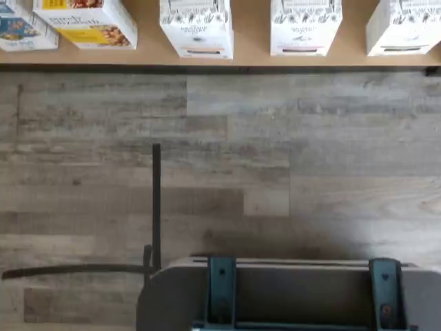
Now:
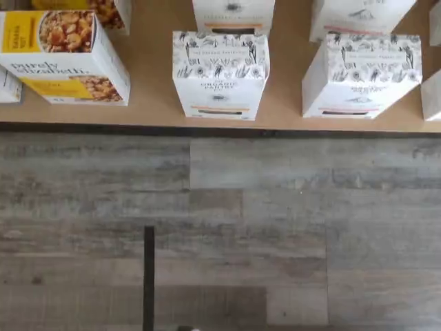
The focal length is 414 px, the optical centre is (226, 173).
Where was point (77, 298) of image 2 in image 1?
[105, 195]
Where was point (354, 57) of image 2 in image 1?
[290, 5]
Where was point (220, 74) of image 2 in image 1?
[193, 20]
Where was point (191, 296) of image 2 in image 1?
[187, 195]
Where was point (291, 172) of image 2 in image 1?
[265, 101]
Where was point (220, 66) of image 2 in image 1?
[192, 14]
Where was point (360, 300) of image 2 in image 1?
[315, 198]
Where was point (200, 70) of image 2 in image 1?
[179, 18]
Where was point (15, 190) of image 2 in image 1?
[57, 117]
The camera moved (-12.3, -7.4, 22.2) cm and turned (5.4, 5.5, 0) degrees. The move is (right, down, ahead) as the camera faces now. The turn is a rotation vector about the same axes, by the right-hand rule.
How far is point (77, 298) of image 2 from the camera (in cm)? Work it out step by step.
Match in image 1: (105, 195)
Lens distortion: small
With the camera's turn undone = (105, 195) rotated by (-5.4, -5.5, 0) degrees = (59, 236)
Disparity in y = 236 - 298 = -62 px
Pixels from centre = 236 - 173 = 63 px
Depth = (focal length * move down - pixels from centre * move ahead) / disparity = (414 * (-7.4) - 63 * 22.2) / (-62) = (-3063.6 - 1398.6) / (-62) = -4462.2 / (-62) = 72.0 cm
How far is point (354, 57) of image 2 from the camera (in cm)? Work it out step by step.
Match in image 1: (290, 5)
Lens distortion: small
With the camera's turn undone = (290, 5) rotated by (-5.4, -5.5, 0) degrees = (248, 50)
Disparity in x = 248 - 354 = -106 px
Pixels from centre = 248 - 226 = 22 px
Depth = (focal length * move right - pixels from centre * move ahead) / disparity = (414 * (-12.3) - 22 * 22.2) / (-106) = (-5092.2 - 488.4) / (-106) = -5580.6 / (-106) = 52.6 cm
